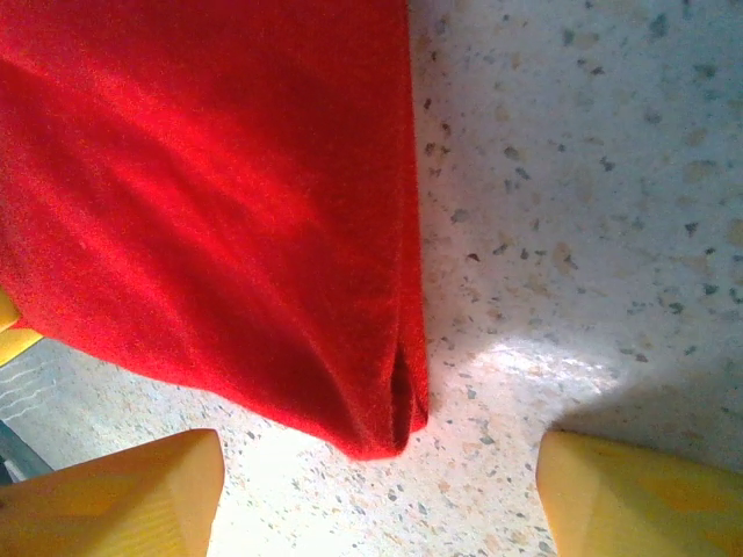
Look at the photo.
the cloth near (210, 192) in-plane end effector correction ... Left 3.3 cm, up 4.9 cm
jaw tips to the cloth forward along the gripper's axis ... 1.9 cm
